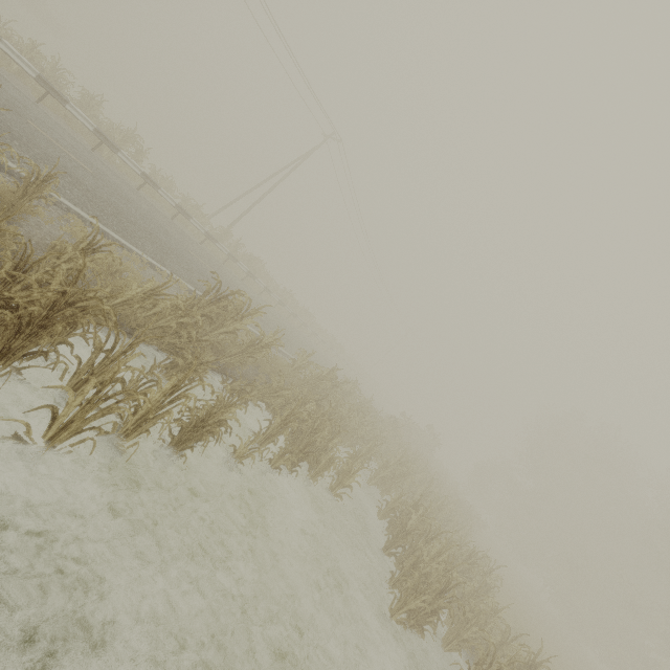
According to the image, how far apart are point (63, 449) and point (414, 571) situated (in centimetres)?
707

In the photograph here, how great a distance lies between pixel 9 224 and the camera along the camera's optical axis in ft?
17.9

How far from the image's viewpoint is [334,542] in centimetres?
819

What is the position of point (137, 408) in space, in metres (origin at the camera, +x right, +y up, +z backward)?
(-2.57, -0.96, -4.36)

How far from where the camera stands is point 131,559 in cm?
407

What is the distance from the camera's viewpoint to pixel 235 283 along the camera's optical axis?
1770 centimetres

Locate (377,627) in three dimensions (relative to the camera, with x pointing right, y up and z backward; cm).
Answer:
(89, -611, -700)

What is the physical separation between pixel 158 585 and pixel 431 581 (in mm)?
6844

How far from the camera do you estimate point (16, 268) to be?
12.9ft

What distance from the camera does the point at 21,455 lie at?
11.8ft

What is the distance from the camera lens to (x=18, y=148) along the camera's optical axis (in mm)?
7270

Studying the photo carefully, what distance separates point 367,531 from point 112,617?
8.03m

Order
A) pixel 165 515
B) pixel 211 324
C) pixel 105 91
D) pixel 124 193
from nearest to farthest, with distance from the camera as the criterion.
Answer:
1. pixel 165 515
2. pixel 211 324
3. pixel 124 193
4. pixel 105 91

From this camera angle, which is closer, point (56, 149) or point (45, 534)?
point (45, 534)

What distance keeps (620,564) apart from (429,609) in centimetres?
3132

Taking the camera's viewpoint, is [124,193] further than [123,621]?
Yes

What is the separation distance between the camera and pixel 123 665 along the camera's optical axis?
10.8ft

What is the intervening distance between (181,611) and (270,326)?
1396cm

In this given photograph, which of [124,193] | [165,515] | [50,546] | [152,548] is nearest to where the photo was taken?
[50,546]

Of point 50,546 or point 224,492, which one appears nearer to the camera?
point 50,546

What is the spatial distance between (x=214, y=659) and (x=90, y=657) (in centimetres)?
153

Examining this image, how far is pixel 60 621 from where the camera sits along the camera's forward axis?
312 cm
